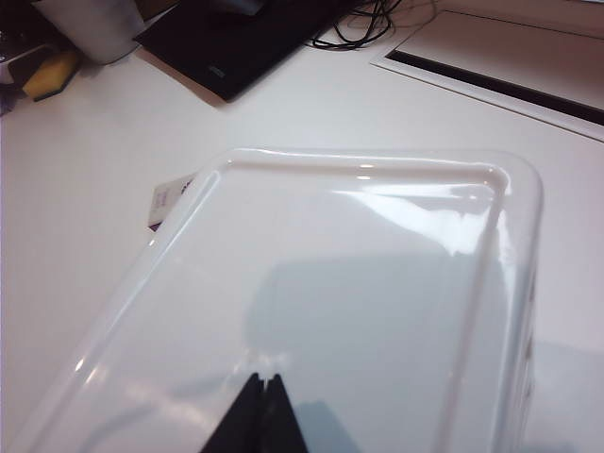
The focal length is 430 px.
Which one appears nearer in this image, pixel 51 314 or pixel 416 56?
pixel 51 314

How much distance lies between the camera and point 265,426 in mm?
82

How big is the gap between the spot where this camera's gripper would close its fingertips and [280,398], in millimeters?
7

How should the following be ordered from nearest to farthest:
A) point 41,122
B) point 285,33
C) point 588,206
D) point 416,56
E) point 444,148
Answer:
point 588,206 < point 444,148 < point 416,56 < point 285,33 < point 41,122

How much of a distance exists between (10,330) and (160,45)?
478 millimetres

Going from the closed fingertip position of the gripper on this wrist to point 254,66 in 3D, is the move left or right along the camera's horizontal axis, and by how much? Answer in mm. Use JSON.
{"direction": "left", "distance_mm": 58}

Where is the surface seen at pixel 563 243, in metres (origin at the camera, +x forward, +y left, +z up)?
(0.274, -0.163, -0.012)

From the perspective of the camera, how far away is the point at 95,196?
520mm

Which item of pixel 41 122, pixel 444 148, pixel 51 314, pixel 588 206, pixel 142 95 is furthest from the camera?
pixel 41 122

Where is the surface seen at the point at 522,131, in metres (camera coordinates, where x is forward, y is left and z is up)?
(0.342, -0.170, 0.074)

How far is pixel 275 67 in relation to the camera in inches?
21.93

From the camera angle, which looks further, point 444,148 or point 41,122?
point 41,122

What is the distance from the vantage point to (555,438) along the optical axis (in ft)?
0.702

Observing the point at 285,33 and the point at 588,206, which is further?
the point at 285,33

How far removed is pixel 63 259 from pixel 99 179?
122 millimetres

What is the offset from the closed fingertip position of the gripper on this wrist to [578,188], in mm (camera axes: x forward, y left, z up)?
(198, -194, 62)

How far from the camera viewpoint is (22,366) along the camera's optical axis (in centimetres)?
38.5

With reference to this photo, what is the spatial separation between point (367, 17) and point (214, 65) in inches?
8.15

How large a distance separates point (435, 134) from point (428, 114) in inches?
1.14

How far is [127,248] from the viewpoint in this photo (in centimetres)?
43.5

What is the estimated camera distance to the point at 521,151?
331 millimetres

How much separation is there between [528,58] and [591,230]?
197 mm

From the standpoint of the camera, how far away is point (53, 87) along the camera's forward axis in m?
0.792

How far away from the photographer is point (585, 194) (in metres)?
0.289

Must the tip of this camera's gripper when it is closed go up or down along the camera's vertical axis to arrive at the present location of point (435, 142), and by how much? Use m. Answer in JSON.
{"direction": "up", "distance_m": 0.108}

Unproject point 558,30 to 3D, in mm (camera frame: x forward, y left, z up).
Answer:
(402, -234, 182)

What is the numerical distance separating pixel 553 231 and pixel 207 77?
0.454 metres
